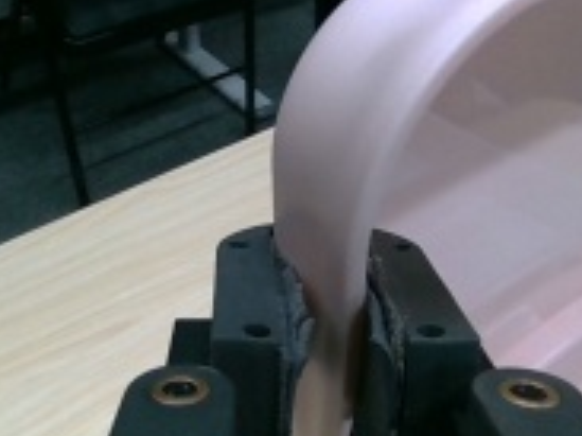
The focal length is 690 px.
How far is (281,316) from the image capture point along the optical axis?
8.2 centimetres

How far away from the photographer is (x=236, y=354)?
7.5cm

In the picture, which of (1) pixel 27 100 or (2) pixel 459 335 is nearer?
(2) pixel 459 335

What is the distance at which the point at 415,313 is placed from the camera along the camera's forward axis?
8.2cm

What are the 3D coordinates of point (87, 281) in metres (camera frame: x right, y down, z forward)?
(-0.131, 0.041, 0.436)

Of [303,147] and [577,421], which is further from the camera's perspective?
[303,147]

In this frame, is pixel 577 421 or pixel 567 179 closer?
pixel 577 421

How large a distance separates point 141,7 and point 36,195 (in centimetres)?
52.6

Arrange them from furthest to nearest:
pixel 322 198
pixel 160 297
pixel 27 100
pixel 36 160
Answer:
pixel 27 100
pixel 36 160
pixel 160 297
pixel 322 198

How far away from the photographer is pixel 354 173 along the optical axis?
0.09m

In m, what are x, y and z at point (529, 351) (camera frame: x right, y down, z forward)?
(0.073, 0.041, 0.214)

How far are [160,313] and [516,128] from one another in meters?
0.29

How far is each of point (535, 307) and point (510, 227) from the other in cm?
4.2

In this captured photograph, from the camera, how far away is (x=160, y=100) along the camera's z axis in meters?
1.82

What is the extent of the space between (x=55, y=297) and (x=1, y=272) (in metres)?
0.05

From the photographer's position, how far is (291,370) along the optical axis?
0.257 feet

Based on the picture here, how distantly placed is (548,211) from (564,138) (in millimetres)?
23

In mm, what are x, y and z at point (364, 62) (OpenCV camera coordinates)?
(9, -19, 87)

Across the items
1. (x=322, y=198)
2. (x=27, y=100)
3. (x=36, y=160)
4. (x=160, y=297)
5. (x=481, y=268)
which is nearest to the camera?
(x=322, y=198)

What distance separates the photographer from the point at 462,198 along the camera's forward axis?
0.17 meters

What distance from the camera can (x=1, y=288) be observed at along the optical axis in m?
0.43

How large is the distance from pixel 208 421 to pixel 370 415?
2.9 cm

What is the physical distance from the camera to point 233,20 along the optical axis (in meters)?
2.15
